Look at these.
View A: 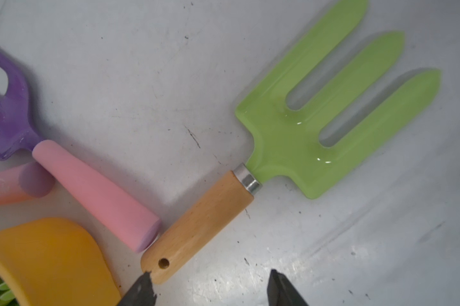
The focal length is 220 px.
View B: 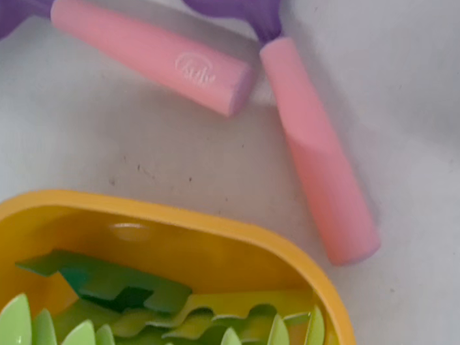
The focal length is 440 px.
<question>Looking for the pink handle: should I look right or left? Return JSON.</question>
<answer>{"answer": "right"}</answer>
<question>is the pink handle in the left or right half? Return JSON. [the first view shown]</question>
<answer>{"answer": "left"}</answer>
